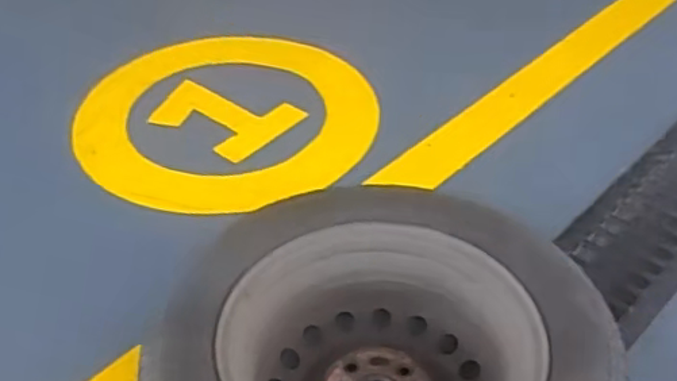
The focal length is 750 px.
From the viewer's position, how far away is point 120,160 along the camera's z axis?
4.597ft

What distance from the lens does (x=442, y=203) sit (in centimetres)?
108.9

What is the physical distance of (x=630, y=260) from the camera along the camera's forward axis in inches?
47.32

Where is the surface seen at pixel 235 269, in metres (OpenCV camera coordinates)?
(-0.131, 0.102, 0.950)

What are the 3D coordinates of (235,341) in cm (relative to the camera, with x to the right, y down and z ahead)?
(-12.4, 18.1, 88.7)

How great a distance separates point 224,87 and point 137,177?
0.33 meters

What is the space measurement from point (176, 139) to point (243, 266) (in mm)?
574

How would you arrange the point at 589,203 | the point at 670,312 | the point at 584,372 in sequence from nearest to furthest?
the point at 584,372 < the point at 670,312 < the point at 589,203

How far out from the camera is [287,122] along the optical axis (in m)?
1.52

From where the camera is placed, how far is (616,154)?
137.8cm

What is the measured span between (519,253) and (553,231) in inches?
11.33

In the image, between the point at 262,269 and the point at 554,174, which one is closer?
the point at 262,269

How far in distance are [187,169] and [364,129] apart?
1.165 feet

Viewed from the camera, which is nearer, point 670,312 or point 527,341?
point 527,341

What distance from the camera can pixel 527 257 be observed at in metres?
0.96

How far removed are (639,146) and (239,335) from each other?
876 mm

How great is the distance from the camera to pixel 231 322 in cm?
89.7

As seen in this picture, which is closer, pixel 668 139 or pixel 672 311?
pixel 672 311

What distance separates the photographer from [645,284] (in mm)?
1150

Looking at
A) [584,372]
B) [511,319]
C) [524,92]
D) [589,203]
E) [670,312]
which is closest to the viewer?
[584,372]

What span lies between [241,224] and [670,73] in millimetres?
1043

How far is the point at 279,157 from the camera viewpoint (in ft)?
4.70

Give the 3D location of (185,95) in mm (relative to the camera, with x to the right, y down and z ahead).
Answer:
(-316, -194, 1570)
